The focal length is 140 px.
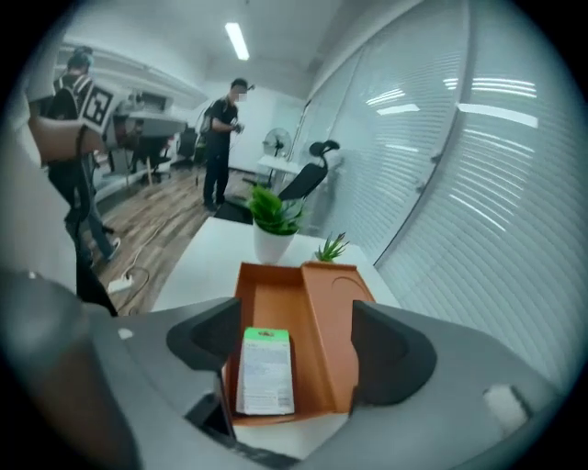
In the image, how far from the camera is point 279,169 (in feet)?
5.13

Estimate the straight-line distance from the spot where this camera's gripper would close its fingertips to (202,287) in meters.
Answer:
0.28

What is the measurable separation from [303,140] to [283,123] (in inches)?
66.85

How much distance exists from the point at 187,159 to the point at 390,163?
4246 millimetres

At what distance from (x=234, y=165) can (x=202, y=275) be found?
4156 mm

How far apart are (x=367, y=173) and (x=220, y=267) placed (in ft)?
2.45

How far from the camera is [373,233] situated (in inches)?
21.30

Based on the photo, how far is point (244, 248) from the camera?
42.5 centimetres

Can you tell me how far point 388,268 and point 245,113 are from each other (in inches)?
176.55

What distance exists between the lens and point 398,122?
16.68 inches

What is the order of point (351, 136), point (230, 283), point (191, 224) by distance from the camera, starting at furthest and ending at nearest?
point (191, 224) > point (351, 136) > point (230, 283)

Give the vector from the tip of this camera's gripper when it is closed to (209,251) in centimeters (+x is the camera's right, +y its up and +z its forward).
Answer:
(-24.3, -0.3, 25.7)

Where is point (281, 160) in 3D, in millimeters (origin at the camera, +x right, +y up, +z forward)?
(-210, 1130, 2004)

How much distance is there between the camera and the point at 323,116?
139.5cm

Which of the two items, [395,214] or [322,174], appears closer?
[395,214]

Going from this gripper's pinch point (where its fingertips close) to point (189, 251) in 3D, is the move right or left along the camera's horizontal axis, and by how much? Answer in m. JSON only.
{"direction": "left", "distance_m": 0.292}

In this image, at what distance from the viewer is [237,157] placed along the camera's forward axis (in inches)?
136.87

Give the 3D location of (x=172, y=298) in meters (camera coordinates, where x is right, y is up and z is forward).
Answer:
(-0.268, -0.144, 0.226)

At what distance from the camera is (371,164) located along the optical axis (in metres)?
0.59

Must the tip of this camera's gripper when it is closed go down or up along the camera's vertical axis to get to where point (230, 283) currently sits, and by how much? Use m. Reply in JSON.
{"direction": "down", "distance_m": 0.070}

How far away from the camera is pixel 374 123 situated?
22.68 inches

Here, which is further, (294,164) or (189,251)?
(294,164)

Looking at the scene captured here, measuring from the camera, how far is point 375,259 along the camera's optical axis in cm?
50.1

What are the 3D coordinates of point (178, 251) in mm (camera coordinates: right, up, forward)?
(-1145, -189, 1124)

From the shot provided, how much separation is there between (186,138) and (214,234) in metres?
4.00

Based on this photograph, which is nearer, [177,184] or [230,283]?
[230,283]

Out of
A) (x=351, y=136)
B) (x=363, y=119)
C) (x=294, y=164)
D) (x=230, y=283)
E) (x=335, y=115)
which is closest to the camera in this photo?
(x=230, y=283)
